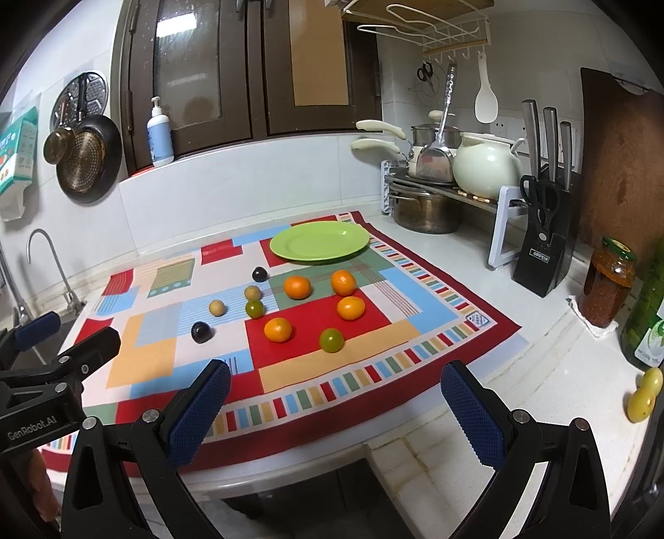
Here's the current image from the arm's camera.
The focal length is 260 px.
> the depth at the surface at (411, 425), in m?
0.211 m
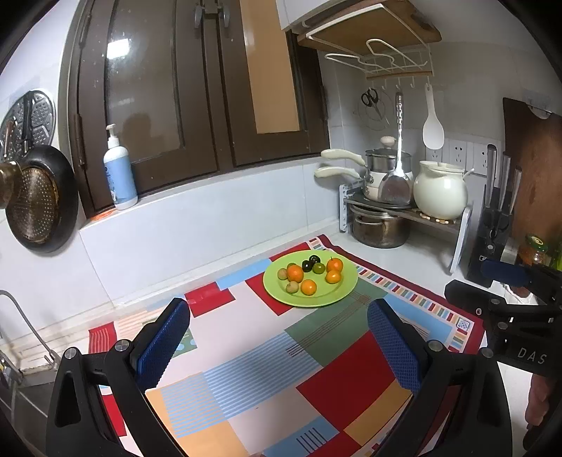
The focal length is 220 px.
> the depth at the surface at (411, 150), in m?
0.584 m
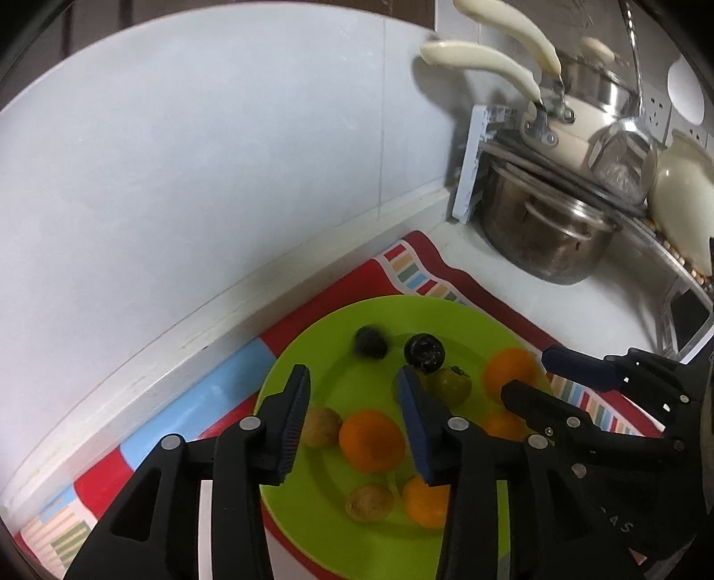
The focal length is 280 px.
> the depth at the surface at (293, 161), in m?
0.164 m
